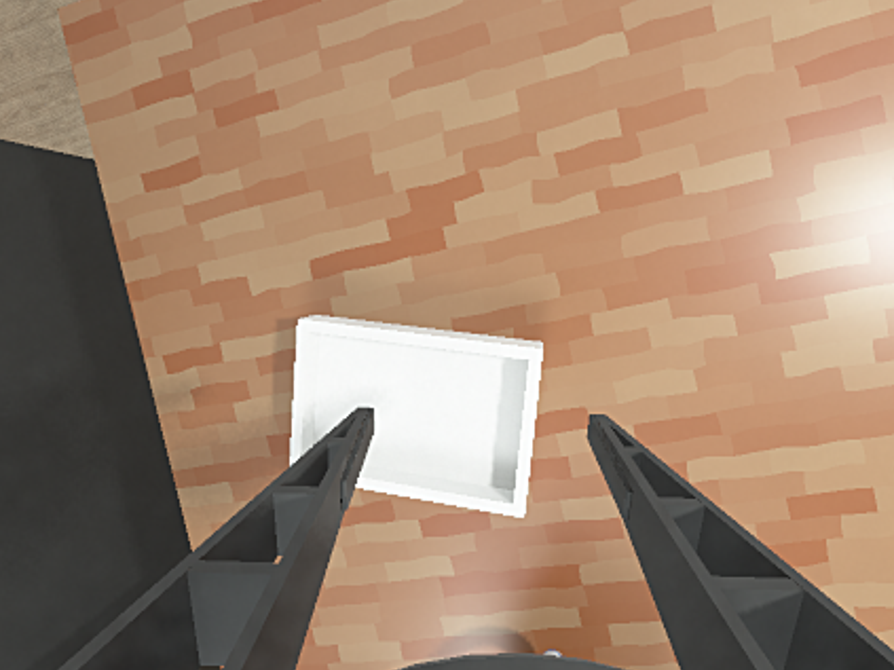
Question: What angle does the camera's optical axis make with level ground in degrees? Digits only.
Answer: 75

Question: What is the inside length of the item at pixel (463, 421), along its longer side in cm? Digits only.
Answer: 11

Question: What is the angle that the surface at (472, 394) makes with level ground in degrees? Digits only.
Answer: 0

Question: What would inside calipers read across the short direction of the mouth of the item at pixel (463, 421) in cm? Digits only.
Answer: 7

